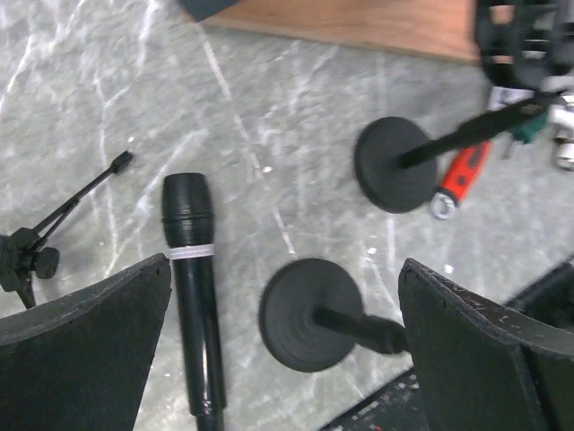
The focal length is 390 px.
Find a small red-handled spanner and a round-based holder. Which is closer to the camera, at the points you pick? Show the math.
Small red-handled spanner: pixel (468, 161), depth ~ 46.7 cm
Round-based holder: pixel (313, 285), depth ~ 37.9 cm
Depths: 37.9 < 46.7
Closer to the camera: round-based holder
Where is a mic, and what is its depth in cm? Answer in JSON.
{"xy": [186, 199], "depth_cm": 31.9}
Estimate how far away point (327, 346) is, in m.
0.374
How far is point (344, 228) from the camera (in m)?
0.412
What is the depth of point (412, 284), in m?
0.130
